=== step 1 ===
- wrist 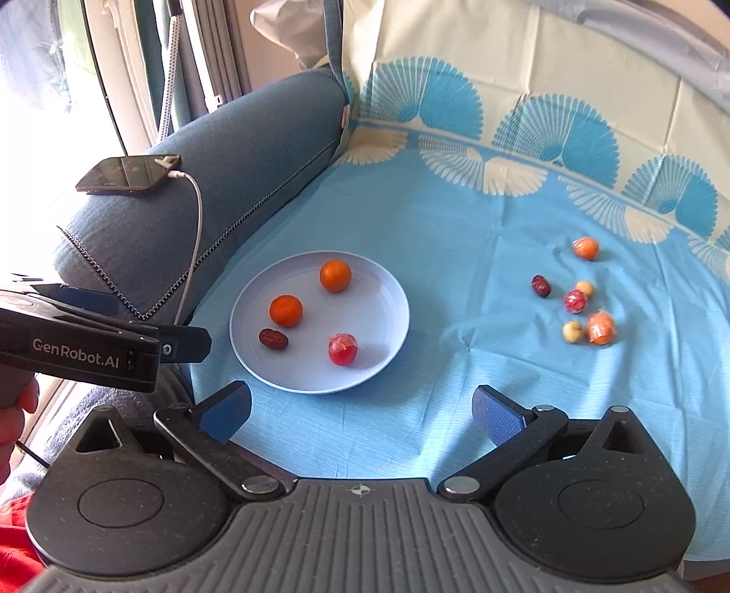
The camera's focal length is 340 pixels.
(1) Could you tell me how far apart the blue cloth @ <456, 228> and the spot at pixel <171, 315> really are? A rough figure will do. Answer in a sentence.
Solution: It's about 42 cm.
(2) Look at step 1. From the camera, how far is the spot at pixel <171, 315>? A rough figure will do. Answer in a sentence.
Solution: I'd say 36 cm.
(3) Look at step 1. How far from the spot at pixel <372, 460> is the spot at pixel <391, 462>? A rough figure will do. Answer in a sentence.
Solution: It's about 2 cm.
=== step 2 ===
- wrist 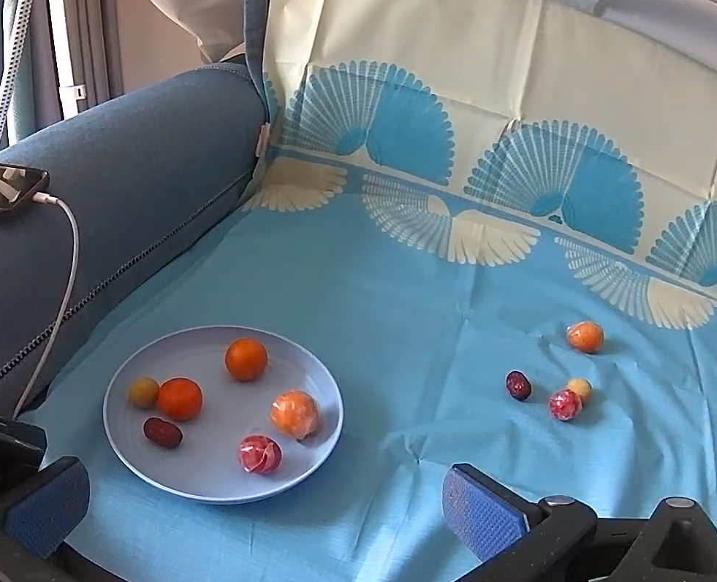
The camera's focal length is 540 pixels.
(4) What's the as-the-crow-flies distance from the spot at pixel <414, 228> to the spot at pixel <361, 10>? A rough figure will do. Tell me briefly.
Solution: Somewhere around 34 cm.
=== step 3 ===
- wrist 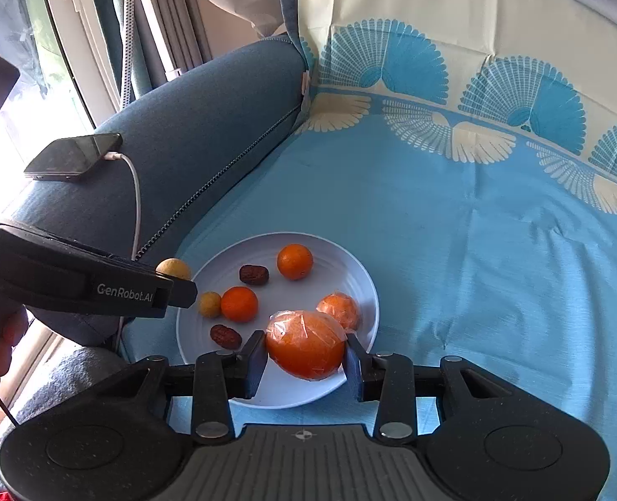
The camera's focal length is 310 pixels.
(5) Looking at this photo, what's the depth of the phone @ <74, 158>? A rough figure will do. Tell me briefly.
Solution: 28 cm.
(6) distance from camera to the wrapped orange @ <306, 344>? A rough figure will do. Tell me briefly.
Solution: About 12 cm.
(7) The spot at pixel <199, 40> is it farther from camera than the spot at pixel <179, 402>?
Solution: yes
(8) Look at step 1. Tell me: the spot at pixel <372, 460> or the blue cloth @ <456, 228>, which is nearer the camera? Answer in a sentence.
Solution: It's the spot at pixel <372, 460>.
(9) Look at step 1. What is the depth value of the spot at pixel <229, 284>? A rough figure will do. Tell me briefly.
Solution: Around 41 cm.
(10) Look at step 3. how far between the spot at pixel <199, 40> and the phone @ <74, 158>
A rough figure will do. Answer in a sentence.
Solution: That's roughly 82 cm.
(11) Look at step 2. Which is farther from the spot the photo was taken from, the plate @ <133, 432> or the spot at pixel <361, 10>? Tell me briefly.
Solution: Looks like the spot at pixel <361, 10>.
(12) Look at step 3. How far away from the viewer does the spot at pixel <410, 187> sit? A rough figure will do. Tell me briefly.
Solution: 43 cm.
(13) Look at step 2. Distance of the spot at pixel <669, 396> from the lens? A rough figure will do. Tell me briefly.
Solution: Approximately 55 cm.
